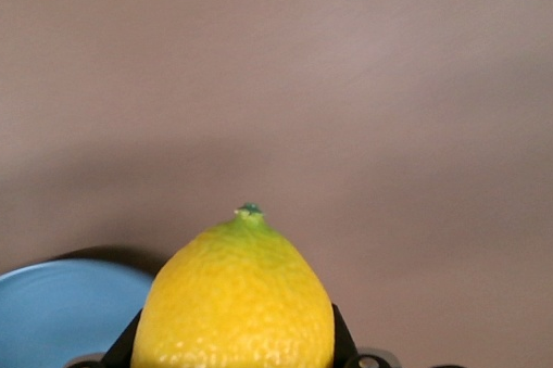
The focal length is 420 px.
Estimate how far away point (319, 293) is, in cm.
12.8
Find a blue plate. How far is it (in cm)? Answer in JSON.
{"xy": [45, 315], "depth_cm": 29.2}
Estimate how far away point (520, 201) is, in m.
0.31
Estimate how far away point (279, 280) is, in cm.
11.9
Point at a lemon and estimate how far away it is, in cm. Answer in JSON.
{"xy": [234, 342], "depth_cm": 10.5}
